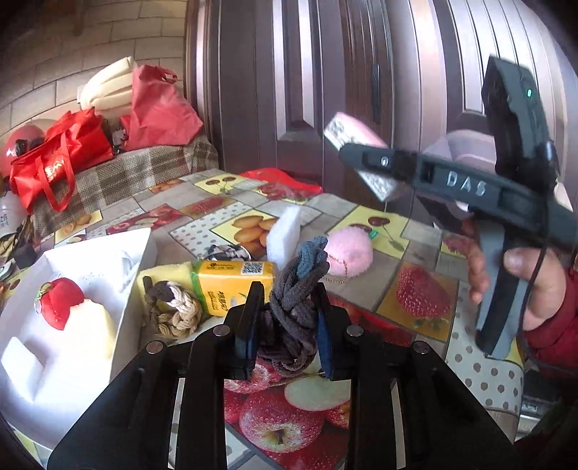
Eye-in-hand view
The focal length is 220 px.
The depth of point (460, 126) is 38.8 cm.
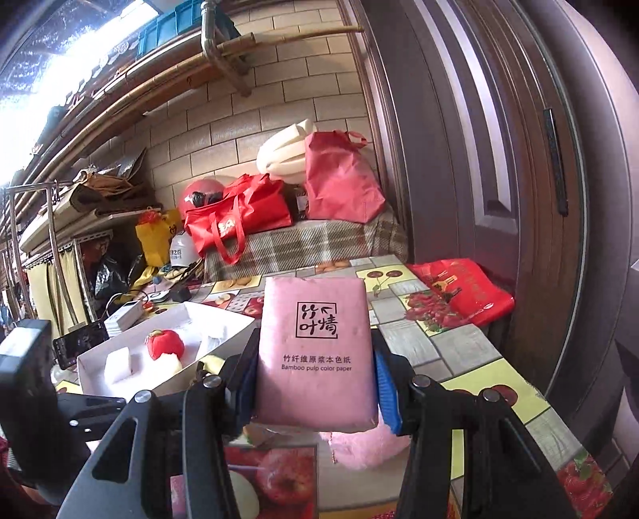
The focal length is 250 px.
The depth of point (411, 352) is 29.2 cm.
